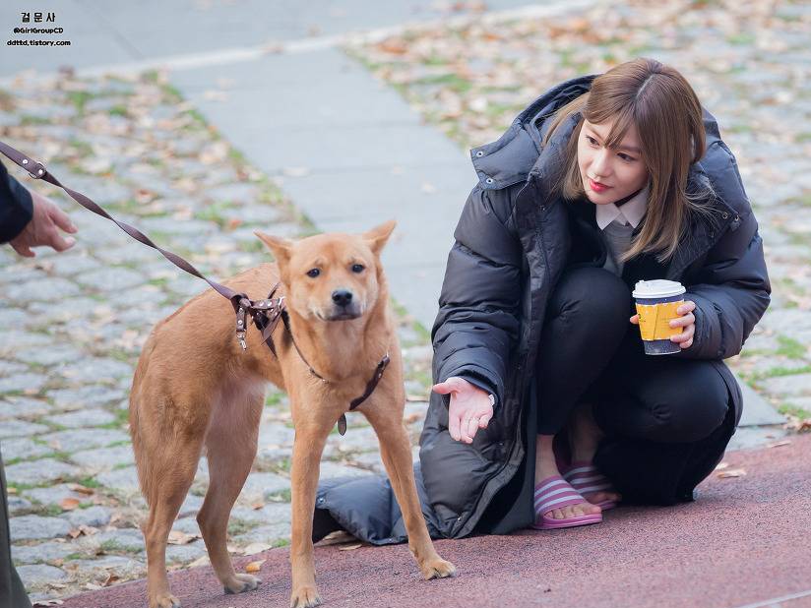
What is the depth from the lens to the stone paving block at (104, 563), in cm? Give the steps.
Edge pixels: (64, 564), (144, 564)
True span across the view ≈ 29.4 cm
Span in pixels = 144 - 64 = 80 px
Focal length ≈ 2310 px
Depth = focal length * true span / span in pixels = 2310 * 29.4 / 80 = 848.9 cm
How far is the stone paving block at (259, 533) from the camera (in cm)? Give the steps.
Edge pixels: (230, 535), (289, 535)
True span across the view ≈ 23.1 cm
Span in pixels = 289 - 230 = 59 px
Depth = focal length * true span / span in pixels = 2310 * 23.1 / 59 = 904.4 cm
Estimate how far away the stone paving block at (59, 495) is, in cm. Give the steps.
Edge pixels: (29, 499), (89, 496)
True span across the view ≈ 24.6 cm
Span in pixels = sqrt((89 - 29)^2 + (499 - 496)^2) = 60 px
Depth = focal length * true span / span in pixels = 2310 * 24.6 / 60 = 947.1 cm
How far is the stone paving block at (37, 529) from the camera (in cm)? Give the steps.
Edge pixels: (10, 527), (72, 527)
True span across the view ≈ 23.7 cm
Span in pixels = 72 - 10 = 62 px
Depth = focal length * true span / span in pixels = 2310 * 23.7 / 62 = 883.0 cm
